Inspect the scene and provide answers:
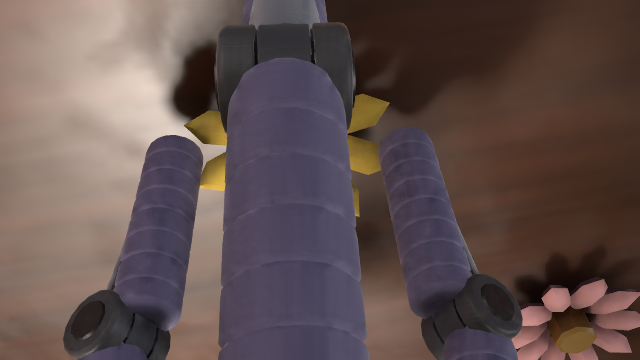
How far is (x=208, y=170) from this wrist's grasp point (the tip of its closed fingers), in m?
0.029

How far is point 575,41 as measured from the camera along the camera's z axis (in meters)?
0.155

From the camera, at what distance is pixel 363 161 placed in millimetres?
151

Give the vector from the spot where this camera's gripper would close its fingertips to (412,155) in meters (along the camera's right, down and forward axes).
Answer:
(0.028, 0.006, 0.008)

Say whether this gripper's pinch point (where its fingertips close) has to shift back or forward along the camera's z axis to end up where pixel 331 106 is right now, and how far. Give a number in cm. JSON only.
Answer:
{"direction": "back", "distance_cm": 6.6}

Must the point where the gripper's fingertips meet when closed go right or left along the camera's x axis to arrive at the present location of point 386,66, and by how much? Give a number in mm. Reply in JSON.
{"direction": "right", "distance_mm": 24}

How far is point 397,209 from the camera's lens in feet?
0.441

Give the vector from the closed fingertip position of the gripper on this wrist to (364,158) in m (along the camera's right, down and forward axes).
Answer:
(0.018, 0.006, 0.018)

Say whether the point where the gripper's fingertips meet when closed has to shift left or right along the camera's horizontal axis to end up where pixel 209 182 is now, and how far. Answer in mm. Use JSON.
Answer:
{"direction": "left", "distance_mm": 21}

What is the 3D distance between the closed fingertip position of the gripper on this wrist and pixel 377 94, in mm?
38

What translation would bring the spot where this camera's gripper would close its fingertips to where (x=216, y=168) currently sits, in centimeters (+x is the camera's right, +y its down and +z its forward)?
(-1.9, 0.9, 1.7)

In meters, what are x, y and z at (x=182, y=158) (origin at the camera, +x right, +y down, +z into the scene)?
(-0.032, -0.005, 0.140)

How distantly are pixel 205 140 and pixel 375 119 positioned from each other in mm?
42

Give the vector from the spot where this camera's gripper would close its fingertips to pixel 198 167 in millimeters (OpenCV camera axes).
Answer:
(-23, 9, 12)

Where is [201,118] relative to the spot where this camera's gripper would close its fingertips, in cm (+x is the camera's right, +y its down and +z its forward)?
(-2.2, -0.3, 1.3)

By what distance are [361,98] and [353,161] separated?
0.053 feet

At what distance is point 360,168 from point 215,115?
0.038 meters

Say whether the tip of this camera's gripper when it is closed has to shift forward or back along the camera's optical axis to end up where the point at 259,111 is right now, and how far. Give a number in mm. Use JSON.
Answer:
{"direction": "back", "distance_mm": 68}

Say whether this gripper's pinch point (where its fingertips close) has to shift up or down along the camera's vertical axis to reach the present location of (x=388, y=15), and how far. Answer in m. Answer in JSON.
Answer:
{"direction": "up", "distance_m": 0.029}

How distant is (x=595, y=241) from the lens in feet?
0.646
